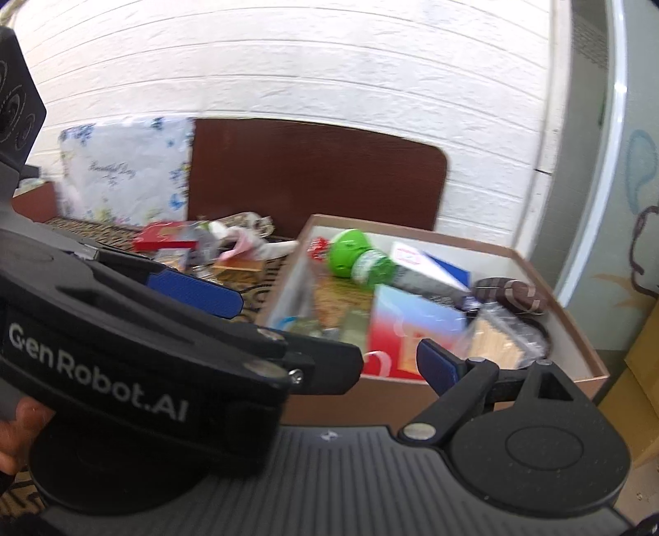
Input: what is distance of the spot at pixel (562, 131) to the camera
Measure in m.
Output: 0.455
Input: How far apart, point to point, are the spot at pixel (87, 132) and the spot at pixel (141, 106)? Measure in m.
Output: 0.184
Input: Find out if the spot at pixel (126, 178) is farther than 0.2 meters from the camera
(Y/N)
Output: Y
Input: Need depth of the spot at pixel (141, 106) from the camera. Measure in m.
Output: 0.529
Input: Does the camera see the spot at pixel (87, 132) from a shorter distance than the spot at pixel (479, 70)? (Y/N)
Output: N
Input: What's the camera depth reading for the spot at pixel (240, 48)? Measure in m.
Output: 0.472
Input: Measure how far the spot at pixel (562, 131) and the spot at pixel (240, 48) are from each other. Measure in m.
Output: 0.678
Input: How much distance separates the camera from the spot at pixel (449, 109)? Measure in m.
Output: 0.495
